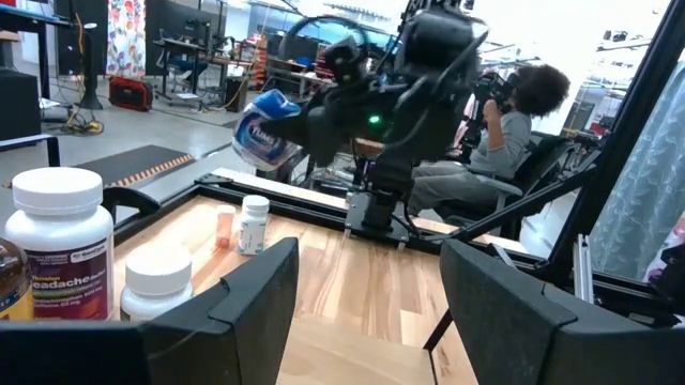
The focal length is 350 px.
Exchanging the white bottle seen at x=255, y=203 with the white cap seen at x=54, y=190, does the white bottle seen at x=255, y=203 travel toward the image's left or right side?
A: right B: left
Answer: B: left
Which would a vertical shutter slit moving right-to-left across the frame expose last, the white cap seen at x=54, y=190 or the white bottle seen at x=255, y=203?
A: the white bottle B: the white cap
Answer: B: the white cap
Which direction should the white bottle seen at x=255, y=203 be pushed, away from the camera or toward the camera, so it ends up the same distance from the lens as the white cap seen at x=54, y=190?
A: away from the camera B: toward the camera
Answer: B: toward the camera
